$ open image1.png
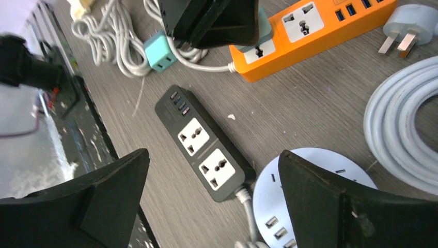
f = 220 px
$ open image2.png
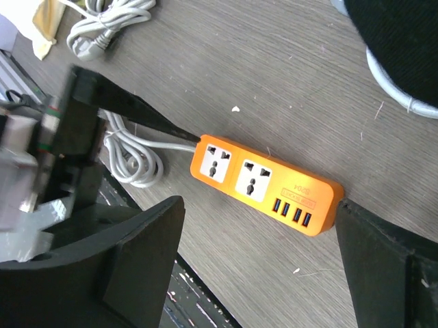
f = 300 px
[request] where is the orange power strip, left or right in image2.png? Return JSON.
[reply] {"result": "right"}
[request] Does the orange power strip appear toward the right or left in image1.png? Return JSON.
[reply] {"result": "right"}
